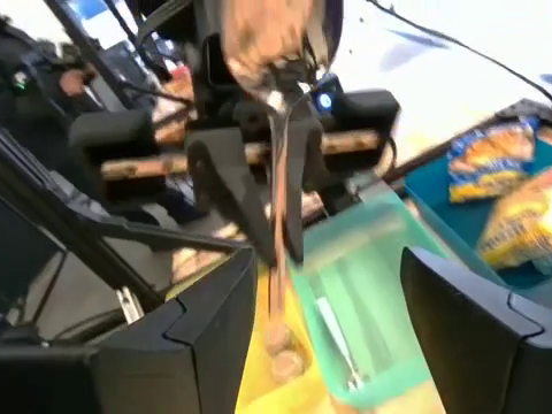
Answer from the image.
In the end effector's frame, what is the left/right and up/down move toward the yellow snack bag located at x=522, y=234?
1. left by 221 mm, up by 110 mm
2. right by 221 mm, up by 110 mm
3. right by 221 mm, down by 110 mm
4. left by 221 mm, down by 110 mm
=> 3
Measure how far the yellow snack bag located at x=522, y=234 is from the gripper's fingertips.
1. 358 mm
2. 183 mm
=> 1
